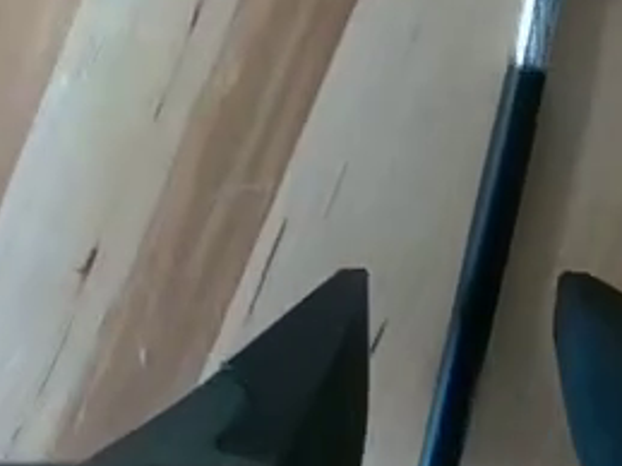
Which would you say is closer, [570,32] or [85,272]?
[570,32]

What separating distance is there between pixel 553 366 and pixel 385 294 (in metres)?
0.026

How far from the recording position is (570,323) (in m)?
0.096

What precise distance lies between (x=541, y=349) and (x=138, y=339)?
2.45 inches

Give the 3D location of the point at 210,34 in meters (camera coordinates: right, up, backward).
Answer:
(-0.015, 0.031, -0.121)

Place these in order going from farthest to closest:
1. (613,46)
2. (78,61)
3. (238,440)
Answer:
(78,61) > (613,46) > (238,440)

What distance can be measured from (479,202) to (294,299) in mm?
31

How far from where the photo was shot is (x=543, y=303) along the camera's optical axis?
10.9 cm

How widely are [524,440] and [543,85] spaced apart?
0.051 m

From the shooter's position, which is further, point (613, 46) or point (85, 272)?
point (85, 272)

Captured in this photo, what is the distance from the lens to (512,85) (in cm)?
10.8

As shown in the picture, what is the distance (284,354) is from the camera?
0.257 ft

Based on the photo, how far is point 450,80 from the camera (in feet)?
0.364

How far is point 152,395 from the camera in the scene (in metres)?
0.127

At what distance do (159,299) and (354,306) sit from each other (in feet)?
0.145

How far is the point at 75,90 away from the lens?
12.8 cm

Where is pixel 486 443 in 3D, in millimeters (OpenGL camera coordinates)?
(26, -30, -112)

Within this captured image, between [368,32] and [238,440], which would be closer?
[238,440]

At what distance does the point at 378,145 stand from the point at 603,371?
1.85 inches

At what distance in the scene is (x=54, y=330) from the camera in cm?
13.2

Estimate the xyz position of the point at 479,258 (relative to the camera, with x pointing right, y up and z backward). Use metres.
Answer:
(0.025, -0.004, -0.111)

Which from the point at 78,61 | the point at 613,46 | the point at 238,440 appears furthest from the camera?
the point at 78,61

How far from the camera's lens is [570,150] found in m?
0.106
